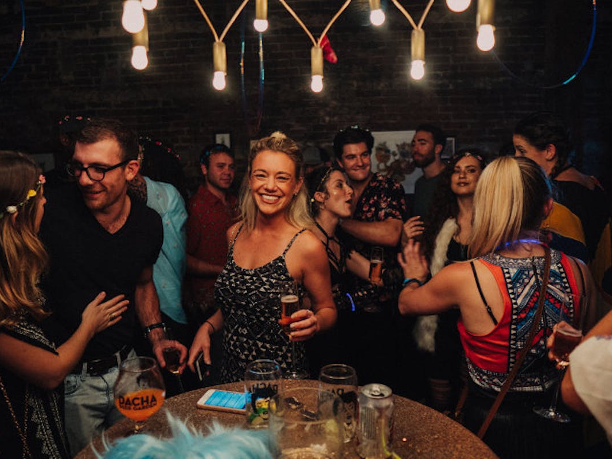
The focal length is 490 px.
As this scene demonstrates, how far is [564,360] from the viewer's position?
1630 mm

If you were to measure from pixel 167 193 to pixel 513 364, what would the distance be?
238 cm

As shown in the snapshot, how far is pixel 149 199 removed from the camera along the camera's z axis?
318 cm

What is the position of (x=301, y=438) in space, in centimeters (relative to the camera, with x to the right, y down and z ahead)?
(-1, 46, 108)

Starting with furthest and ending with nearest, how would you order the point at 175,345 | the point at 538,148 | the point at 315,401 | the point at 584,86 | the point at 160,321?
the point at 584,86 → the point at 538,148 → the point at 160,321 → the point at 175,345 → the point at 315,401

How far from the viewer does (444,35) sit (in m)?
5.58

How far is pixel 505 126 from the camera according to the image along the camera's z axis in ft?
18.5

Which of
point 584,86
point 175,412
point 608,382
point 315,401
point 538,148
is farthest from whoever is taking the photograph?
point 584,86

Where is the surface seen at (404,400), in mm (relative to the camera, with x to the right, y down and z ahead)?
(322, 562, 1618)

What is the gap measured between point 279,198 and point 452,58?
418cm

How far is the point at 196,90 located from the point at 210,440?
17.3ft

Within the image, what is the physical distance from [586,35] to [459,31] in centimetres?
234

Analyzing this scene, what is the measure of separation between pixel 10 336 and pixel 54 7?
18.2 ft

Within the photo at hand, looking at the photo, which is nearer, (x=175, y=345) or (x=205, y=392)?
(x=205, y=392)

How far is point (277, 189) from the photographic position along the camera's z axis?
88.4 inches

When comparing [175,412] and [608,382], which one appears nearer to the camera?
[608,382]

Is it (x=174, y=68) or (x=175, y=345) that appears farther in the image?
(x=174, y=68)

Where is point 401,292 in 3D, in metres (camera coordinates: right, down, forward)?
(0.43, 0.28, 2.19)

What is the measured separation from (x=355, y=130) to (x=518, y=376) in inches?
85.1

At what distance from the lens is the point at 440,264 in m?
2.87

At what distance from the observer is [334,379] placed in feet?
4.32

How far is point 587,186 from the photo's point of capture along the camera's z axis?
113 inches

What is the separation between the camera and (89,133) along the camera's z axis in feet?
7.16
